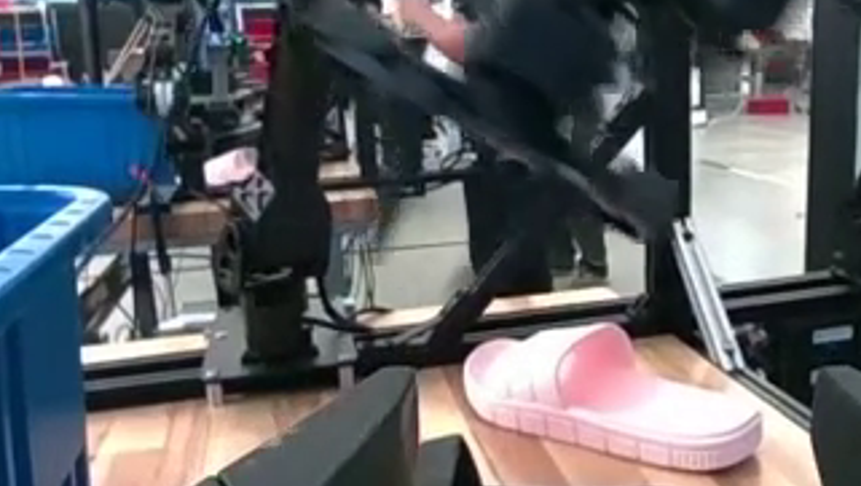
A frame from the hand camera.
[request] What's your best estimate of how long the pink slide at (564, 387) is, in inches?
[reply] 9
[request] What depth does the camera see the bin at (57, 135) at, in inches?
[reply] 62
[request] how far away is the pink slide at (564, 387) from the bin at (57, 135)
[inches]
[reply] 54
